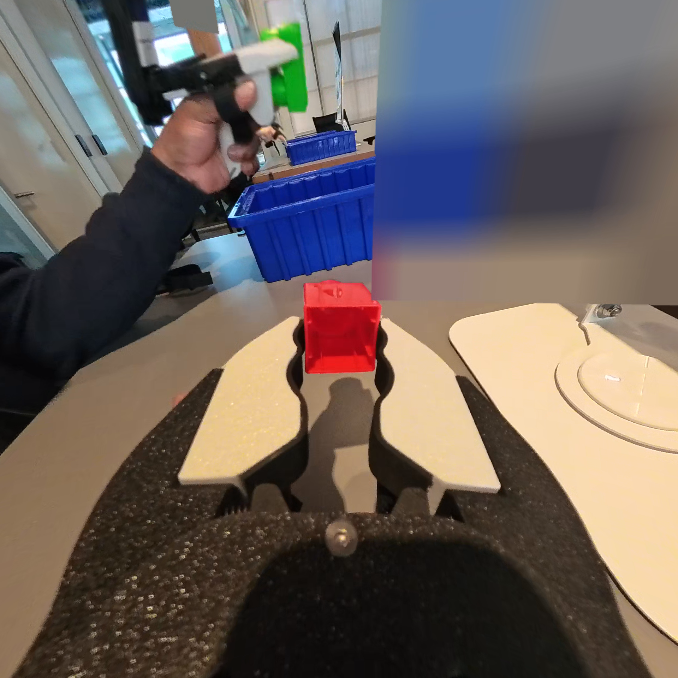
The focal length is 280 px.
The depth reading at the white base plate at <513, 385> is 20.6cm.
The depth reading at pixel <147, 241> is 33.6cm.
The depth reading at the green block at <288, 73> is 28.8cm.
